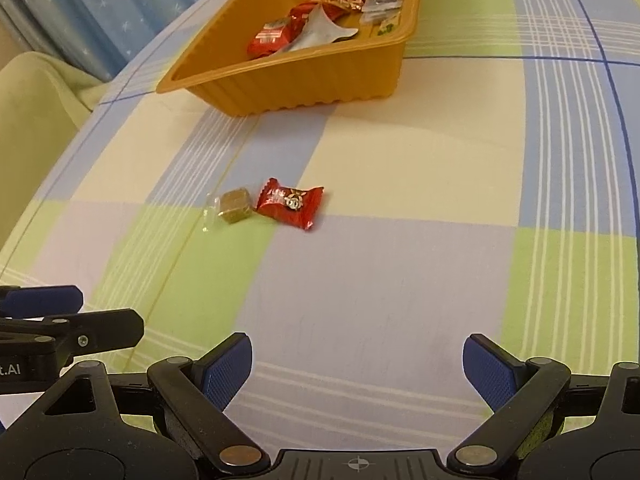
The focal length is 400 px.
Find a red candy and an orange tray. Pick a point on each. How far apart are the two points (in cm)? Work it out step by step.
Red candy: at (294, 207), depth ≈ 24.4 cm
Orange tray: at (363, 66), depth ≈ 25.9 cm
Gap in the image plane ≈ 10.8 cm
Depth gap = 25.9 - 24.4 = 1.5 cm
Straight-line distance = √(gap in the image plane² + depth gap²) = √(10.8² + 1.5²) = 10.9 cm
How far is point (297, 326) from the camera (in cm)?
21.4
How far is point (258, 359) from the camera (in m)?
0.209
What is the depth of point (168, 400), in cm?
7.2
